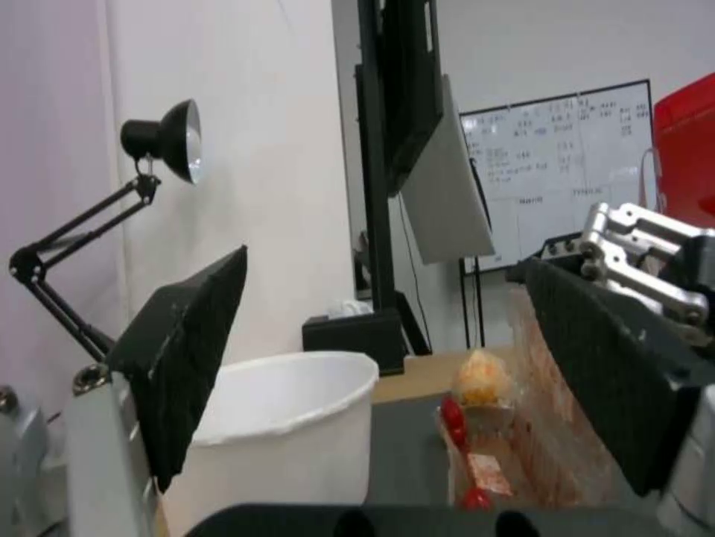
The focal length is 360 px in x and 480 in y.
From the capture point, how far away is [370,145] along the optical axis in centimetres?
98.3

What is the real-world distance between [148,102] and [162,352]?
3.135 ft

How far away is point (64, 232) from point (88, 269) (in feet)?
0.549

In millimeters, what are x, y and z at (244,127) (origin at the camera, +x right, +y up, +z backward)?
(-265, 253, -856)

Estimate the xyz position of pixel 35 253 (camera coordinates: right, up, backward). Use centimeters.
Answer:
(-58.9, 2.2, -65.6)

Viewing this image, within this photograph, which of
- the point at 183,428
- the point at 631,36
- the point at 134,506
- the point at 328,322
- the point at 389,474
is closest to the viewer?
the point at 134,506

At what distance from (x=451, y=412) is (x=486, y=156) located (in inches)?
107.65

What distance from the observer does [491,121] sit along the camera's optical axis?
2847 mm

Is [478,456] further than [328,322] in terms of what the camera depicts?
No

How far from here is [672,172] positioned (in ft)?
1.333

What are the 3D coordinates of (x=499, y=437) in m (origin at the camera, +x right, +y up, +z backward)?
(0.161, -0.141, -0.406)

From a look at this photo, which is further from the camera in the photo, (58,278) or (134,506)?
(58,278)

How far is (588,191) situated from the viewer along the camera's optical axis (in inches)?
111.92

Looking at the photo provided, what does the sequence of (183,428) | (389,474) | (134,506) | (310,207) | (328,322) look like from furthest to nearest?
(310,207) > (328,322) > (389,474) > (183,428) > (134,506)

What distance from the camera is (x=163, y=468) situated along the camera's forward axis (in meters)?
0.079

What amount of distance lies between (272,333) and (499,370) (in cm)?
53.3

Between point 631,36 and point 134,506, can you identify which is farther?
point 631,36

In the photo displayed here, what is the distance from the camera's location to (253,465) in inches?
10.06

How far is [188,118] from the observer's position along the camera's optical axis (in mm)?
695

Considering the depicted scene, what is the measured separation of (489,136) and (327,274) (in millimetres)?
2427

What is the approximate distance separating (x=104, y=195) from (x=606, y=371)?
3.250 feet

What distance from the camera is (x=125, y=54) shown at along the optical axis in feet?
2.808

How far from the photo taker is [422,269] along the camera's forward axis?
2.993 m
